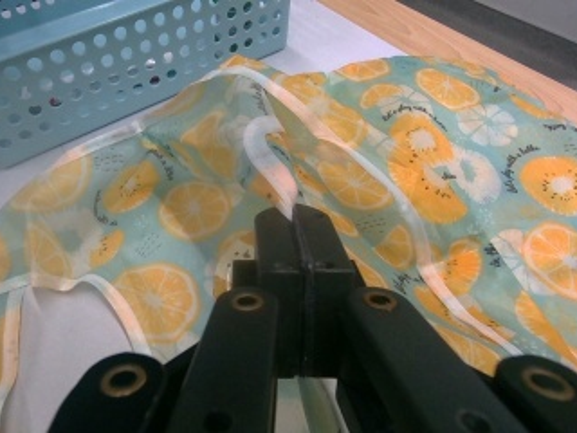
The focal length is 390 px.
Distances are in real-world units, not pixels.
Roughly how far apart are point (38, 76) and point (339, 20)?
0.29m

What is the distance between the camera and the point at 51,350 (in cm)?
20.1

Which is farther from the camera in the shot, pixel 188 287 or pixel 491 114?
pixel 491 114

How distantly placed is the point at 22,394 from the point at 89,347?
0.04 meters

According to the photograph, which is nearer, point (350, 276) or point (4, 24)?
point (350, 276)

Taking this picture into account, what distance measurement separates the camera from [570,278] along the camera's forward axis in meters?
0.23

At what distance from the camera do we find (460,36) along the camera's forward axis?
42.3cm

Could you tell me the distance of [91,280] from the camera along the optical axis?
221 mm

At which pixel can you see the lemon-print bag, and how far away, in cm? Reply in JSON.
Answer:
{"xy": [430, 193], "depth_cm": 25.1}

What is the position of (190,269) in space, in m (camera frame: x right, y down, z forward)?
(-0.059, 0.032, 0.231)

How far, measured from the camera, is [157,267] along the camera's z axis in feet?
0.76

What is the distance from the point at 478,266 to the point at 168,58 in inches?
10.29

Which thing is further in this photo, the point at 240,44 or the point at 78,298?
the point at 240,44

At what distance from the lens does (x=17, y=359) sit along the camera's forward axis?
19.8cm

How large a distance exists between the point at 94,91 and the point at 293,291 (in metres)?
0.27

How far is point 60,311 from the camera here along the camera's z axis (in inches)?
8.44

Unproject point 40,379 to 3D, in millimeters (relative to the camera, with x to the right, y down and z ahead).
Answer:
(-129, 85, 193)

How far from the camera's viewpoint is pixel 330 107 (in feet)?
0.94
